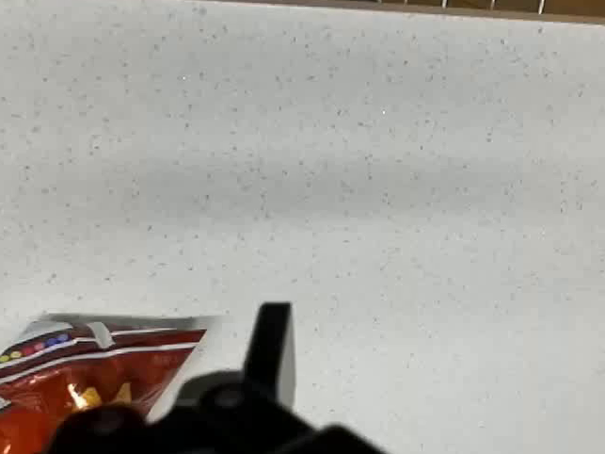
What's the depth of point (394, 410) in this frame?
A) 0.549 metres
B) 0.250 metres
A
Give me the range from the camera to point (49, 285).
A) 0.434 metres
B) 0.937 metres
C) 2.024 metres
A
Does point (59, 294) lie farther from the camera than point (391, 313)?
A) Yes
B) No
B
Estimate the distance between the camera and point (511, 196).
A) 0.341 metres
B) 0.485 metres
C) 0.690 metres
B
Camera distance of point (523, 267)?
A) 0.331 metres
B) 0.517 metres
B
Does point (560, 65) fall at a range of less than 0.83 metres from the camera?
A) No
B) Yes
B
I want to know how far point (511, 196) is from point (560, 65).
A) 0.024 metres
B) 0.188 metres
C) 0.095 metres
D) 0.048 metres
C
